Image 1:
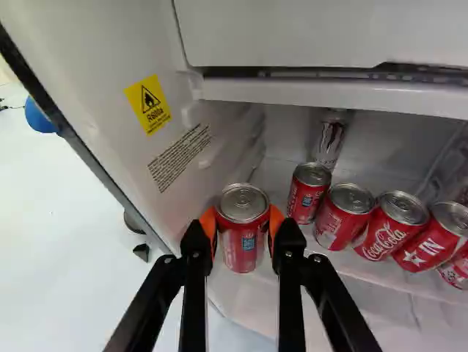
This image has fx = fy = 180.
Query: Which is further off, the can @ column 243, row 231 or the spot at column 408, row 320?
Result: The spot at column 408, row 320
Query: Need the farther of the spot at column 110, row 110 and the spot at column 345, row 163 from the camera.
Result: The spot at column 345, row 163
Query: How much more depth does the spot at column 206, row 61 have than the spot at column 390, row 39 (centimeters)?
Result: Approx. 4.3 cm
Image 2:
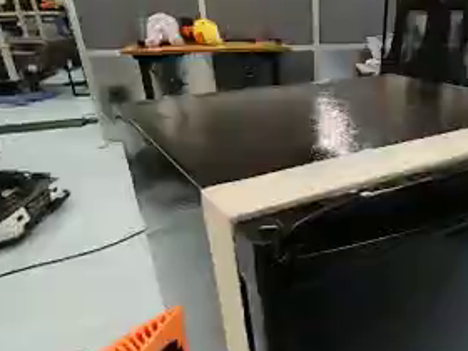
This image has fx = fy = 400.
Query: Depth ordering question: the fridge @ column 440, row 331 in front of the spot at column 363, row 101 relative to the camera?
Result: Yes
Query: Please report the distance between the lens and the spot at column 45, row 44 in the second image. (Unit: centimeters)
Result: Approx. 497.7 cm
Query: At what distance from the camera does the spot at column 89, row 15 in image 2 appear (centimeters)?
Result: Approx. 305.3 cm
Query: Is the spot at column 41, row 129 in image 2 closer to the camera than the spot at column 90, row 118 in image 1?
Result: No
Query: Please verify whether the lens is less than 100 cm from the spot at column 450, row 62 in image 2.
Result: No
